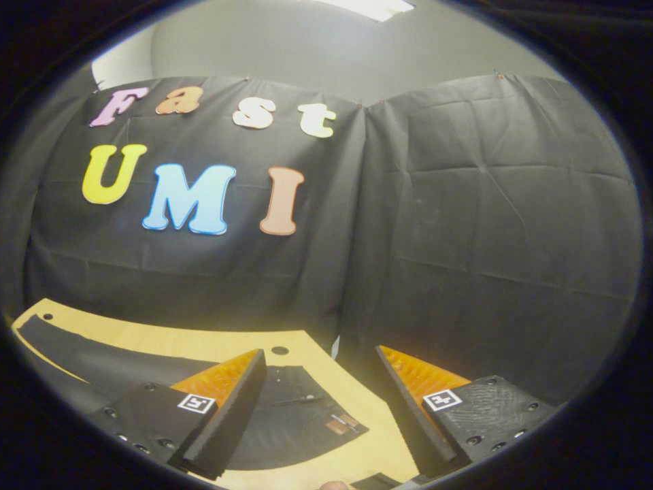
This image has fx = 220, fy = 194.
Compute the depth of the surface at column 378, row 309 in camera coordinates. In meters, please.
About 0.794 meters from the camera.

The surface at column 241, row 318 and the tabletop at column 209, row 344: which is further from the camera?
Probably the surface at column 241, row 318.

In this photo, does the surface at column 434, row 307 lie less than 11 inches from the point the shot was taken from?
no

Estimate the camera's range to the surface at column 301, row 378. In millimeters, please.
It's about 442 millimeters away.

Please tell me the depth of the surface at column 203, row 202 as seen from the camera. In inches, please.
It's 27.0 inches away.

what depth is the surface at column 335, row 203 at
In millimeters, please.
Close to 937 millimeters.

